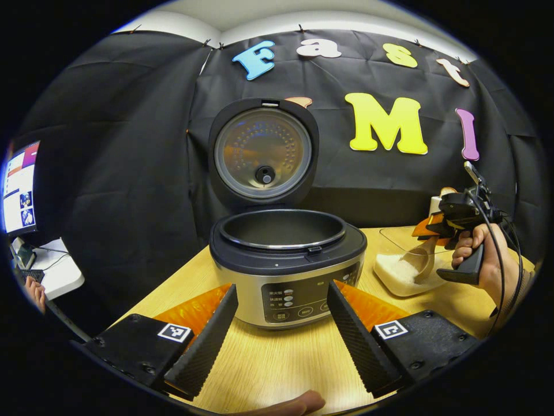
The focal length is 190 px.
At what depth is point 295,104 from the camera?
0.933ft

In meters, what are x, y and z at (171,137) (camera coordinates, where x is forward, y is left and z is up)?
(0.652, 0.466, 0.352)

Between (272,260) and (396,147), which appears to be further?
(396,147)

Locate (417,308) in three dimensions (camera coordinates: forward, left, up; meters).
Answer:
(0.196, -0.239, -0.195)

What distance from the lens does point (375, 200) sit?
0.612m

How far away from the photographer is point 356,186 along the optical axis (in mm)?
609

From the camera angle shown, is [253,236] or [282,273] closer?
[282,273]

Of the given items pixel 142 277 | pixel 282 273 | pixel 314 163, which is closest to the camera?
pixel 282 273

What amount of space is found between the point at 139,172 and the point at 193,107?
43.6cm

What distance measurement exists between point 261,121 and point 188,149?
1.917 feet

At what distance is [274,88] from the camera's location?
0.649 meters

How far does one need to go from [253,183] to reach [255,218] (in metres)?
0.078

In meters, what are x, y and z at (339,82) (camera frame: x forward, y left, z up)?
(0.551, -0.249, 0.587)

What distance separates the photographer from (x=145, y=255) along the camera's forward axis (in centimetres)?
59.1

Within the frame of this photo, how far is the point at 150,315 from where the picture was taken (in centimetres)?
18.9

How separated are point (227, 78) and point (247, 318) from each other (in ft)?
3.466

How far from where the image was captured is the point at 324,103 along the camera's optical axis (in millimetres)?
598

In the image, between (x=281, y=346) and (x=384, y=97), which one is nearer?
(x=281, y=346)

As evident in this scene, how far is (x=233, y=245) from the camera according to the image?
19.6 cm

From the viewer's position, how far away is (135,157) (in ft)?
1.756

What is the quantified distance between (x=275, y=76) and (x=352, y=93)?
0.365 metres

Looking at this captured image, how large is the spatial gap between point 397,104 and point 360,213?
0.535 meters

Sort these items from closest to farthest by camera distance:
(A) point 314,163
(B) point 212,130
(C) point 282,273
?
(C) point 282,273
(B) point 212,130
(A) point 314,163
